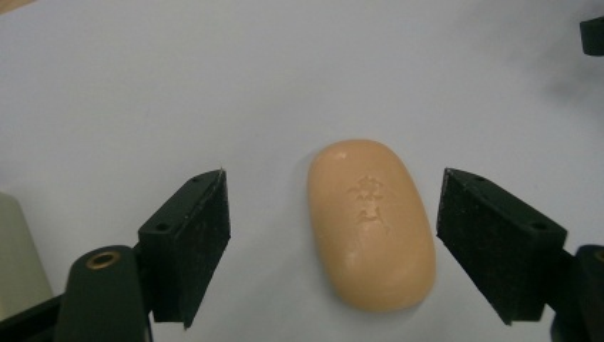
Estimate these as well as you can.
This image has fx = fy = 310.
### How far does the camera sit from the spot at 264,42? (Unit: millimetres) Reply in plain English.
It's about 251 mm away.

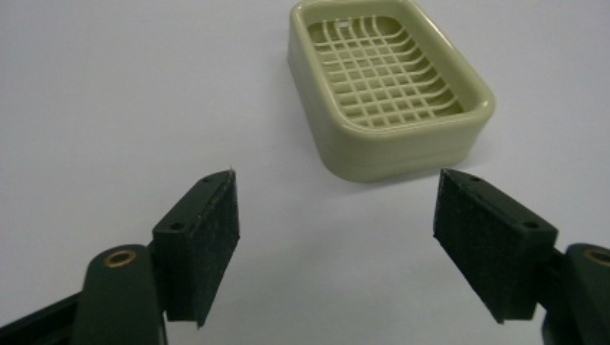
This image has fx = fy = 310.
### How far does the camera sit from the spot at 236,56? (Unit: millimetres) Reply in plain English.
It's about 215 mm away.

